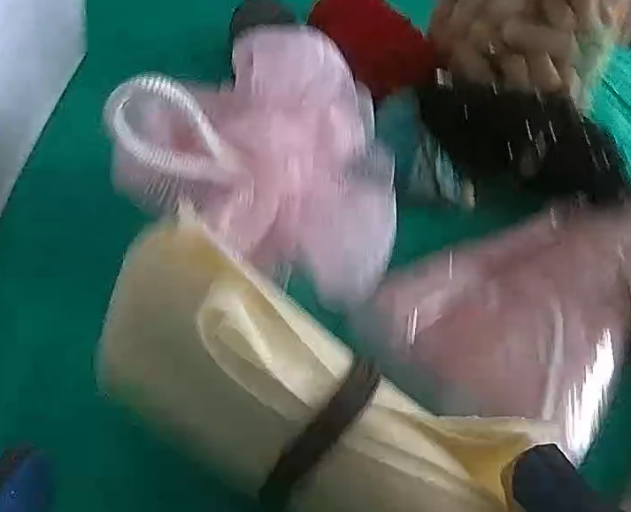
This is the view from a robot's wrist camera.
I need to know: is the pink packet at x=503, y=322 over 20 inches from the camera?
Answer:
nope
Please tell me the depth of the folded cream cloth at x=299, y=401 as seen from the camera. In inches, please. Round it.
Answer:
4
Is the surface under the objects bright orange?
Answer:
No, it is green
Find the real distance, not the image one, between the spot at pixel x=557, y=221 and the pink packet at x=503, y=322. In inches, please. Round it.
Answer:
3
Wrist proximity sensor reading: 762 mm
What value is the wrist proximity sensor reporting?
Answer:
The wrist proximity sensor reads 762 mm.
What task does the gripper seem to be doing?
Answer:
Picking up or moving a rolled cloth
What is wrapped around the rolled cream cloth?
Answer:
A dark band
